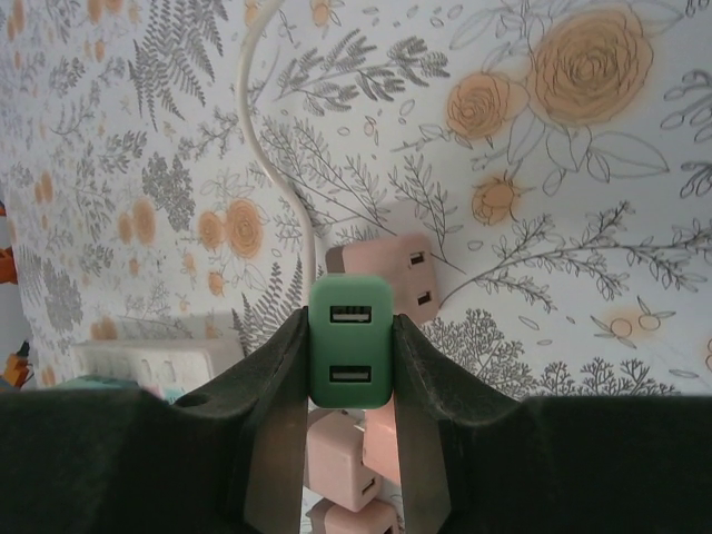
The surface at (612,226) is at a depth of 15.4 cm.
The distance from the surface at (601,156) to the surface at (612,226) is 2.5 cm.
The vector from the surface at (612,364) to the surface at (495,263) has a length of 5.7 cm.
